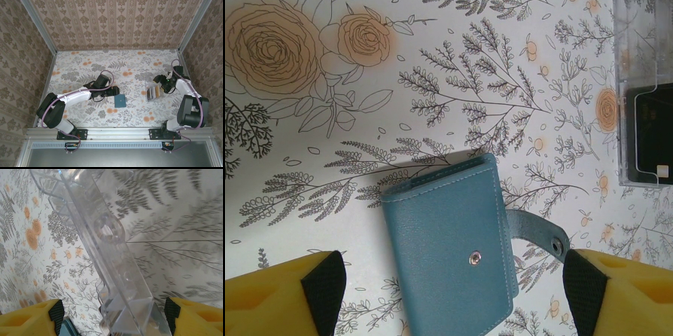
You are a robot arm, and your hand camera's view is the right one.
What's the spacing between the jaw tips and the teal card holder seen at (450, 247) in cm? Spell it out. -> Seven centimetres
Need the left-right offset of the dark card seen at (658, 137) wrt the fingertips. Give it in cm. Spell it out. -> Nineteen centimetres right
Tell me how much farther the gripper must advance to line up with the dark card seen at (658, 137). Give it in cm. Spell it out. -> Seventeen centimetres
